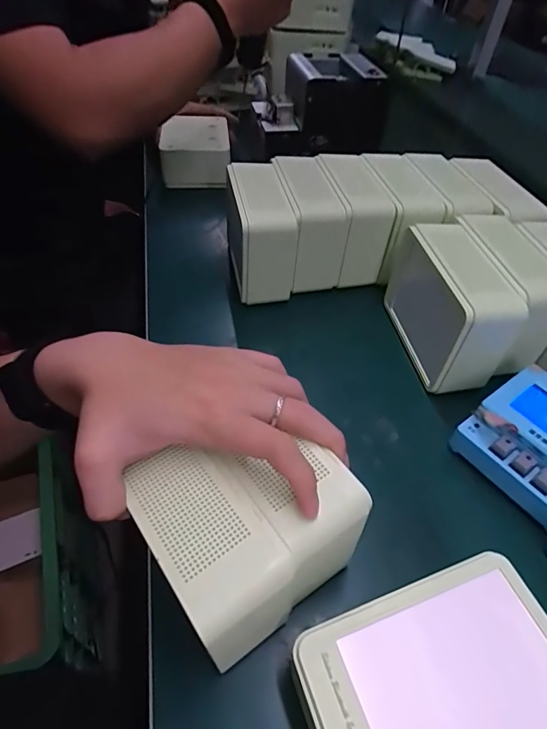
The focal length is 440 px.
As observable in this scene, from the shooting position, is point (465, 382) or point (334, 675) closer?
point (334, 675)

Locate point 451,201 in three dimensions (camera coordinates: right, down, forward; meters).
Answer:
(0.191, -0.175, 0.466)

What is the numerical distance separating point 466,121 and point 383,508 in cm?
138.1

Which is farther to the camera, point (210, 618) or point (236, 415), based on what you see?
point (236, 415)

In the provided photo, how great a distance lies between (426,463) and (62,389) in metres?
0.283

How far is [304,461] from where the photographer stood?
22.5 centimetres

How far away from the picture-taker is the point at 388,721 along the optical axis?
24.3 centimetres

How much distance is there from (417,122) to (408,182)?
99.1 centimetres

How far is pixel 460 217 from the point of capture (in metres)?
0.437

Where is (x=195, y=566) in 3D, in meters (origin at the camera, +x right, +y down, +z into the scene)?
(-0.037, 0.095, 0.209)

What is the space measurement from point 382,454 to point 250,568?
0.196 metres

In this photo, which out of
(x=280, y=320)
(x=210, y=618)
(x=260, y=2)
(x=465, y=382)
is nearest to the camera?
(x=210, y=618)

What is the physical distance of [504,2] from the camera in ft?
3.649

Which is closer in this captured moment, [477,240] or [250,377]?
[250,377]

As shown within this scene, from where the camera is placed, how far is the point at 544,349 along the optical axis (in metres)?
0.403

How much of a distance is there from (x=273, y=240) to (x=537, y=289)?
24.3cm

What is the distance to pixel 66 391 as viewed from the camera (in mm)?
254

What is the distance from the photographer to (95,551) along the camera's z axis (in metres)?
0.831

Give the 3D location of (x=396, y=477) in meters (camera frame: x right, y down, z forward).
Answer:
(0.101, 0.093, 0.361)

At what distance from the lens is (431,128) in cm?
133.2

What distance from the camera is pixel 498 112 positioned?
129.2cm

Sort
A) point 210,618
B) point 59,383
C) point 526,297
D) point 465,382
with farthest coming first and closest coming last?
1. point 465,382
2. point 526,297
3. point 59,383
4. point 210,618

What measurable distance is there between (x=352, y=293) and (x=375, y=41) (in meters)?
1.408
